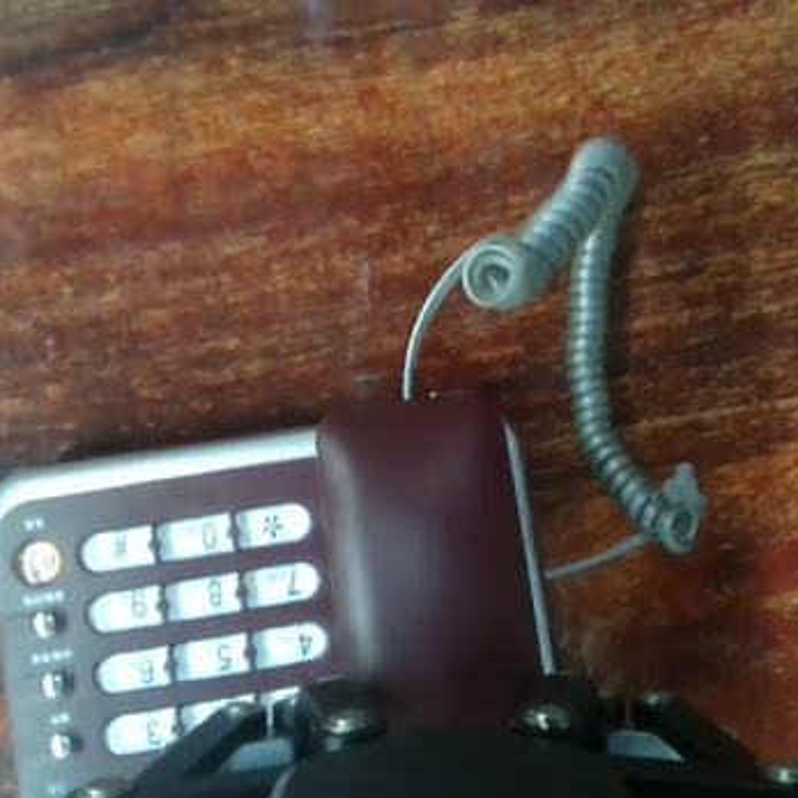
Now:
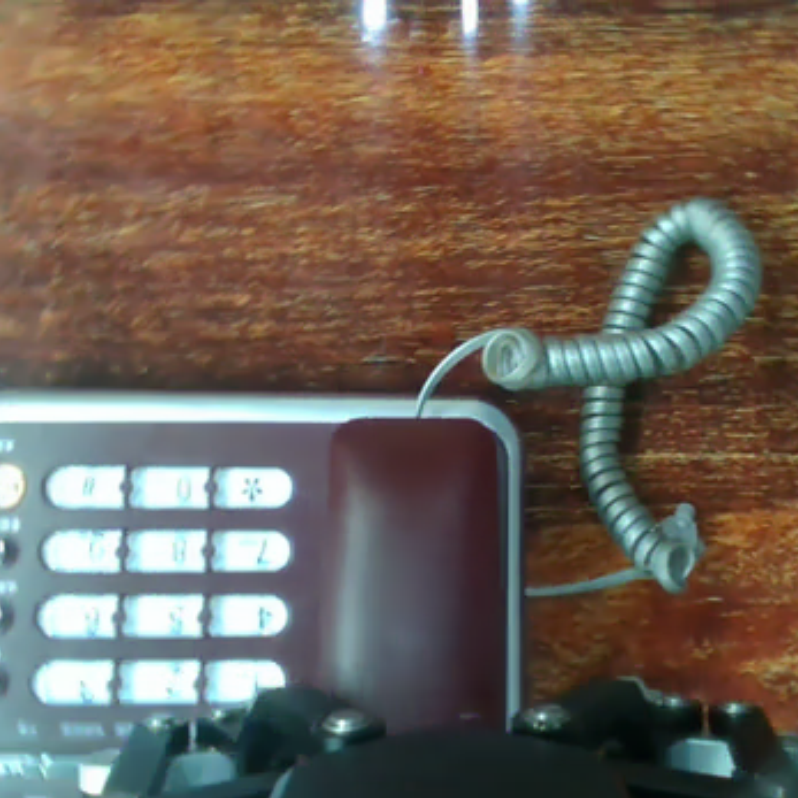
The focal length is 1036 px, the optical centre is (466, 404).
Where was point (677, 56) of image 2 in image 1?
[616, 34]
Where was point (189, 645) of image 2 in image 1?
[240, 680]
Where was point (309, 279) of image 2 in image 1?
[292, 313]
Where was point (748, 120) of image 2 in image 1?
[694, 86]
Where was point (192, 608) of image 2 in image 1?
[236, 646]
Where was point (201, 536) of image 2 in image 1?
[233, 579]
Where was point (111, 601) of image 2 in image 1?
[161, 651]
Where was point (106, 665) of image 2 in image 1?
[169, 712]
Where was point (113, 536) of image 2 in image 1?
[152, 592]
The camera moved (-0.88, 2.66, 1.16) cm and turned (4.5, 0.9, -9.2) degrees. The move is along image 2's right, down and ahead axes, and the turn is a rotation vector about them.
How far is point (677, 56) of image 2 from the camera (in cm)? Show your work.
In image 1: (616, 34)
Lens distortion: small
Corrected for the turn = (616, 34) rotated by (-4.5, -0.9, 9.2) degrees = (645, 150)
Disparity in y = 150 − 56 = 94 px
Pixels from centre = 150 − 404 = -254 px
Depth = (focal length × move down − pixels from centre × move ahead) / disparity = (1036 × 2.66 − (-254) × 1.16) / 94 = (2755.76 − (-294.64)) / 94 = 3050.4 / 94 = 32.5 cm
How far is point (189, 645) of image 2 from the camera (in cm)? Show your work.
In image 1: (240, 680)
Lens distortion: small
Corrected for the turn = (240, 680) rotated by (-4.5, -0.9, 9.2) degrees = (168, 728)
Disparity in y = 728 − 645 = 83 px
Pixels from centre = 728 − 404 = 324 px
Depth = (focal length × move down − pixels from centre × move ahead) / disparity = (1036 × 2.66 − 324 × 1.16) / 83 = (2755.76 − 375.84) / 83 = 2379.92 / 83 = 28.7 cm
